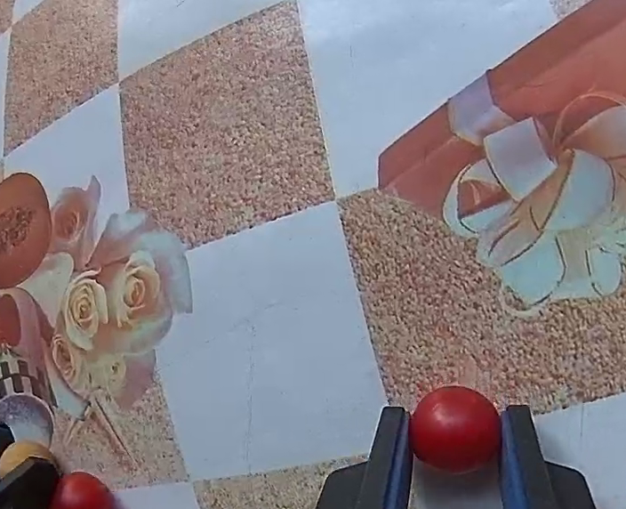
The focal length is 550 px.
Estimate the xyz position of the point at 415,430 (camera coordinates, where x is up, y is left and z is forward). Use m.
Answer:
(-0.037, -0.020, 0.108)

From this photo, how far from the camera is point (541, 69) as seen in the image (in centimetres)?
12.1

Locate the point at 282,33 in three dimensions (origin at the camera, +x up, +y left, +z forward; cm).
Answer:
(6.3, 1.1, 14.9)

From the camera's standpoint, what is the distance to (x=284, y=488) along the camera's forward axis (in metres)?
0.139

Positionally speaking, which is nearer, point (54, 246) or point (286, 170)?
point (286, 170)

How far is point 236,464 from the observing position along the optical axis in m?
0.145

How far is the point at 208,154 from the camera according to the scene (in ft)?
0.507

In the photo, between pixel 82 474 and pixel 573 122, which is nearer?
pixel 573 122

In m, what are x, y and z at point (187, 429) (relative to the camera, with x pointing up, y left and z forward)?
(-0.049, 0.038, 0.151)

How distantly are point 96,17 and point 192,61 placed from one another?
0.058m

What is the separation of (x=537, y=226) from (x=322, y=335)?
59 mm

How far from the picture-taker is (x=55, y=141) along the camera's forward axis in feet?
0.594

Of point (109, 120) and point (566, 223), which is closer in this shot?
point (566, 223)

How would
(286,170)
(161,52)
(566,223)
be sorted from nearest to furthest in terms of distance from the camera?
(566,223) < (286,170) < (161,52)

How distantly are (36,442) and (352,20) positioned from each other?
169mm

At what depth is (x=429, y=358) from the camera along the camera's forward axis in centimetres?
12.7

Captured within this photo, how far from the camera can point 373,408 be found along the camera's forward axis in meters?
0.131

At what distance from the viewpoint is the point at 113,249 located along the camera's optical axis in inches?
6.52

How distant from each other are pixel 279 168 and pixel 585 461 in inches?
4.22

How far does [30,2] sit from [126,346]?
159 mm

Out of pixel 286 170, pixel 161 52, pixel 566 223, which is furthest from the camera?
pixel 161 52

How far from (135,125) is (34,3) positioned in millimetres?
102

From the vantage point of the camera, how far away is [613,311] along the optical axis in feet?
0.365
